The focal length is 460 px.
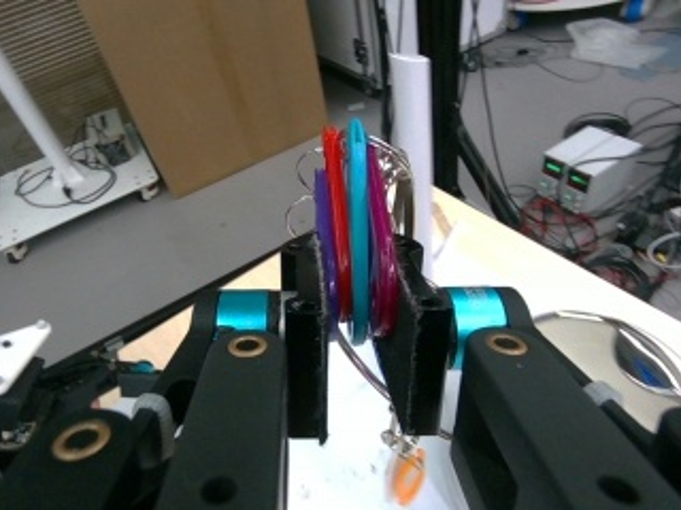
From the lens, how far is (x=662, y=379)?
0.251 m

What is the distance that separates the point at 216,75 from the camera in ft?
5.407

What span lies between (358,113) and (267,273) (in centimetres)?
170.6

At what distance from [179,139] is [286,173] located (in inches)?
16.79

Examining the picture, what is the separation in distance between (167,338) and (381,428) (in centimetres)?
26.0

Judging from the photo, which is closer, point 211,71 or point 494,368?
point 494,368

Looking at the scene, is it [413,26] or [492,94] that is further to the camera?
[492,94]

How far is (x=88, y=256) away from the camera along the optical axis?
1.640 m

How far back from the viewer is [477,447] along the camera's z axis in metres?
0.072

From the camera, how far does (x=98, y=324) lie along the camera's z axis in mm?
1387

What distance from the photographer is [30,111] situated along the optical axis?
5.413ft

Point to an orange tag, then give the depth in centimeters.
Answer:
(405, 472), 34.8 centimeters

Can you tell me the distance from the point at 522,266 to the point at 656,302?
2.958ft

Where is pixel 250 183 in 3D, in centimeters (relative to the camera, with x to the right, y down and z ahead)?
(-36.2, -28.4, 181.8)

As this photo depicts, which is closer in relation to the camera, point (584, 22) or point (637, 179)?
point (637, 179)

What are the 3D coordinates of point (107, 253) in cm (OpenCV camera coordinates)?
(-85.7, -0.4, 162.9)

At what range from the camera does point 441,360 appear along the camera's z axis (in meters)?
0.083

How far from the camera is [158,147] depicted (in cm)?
168.8
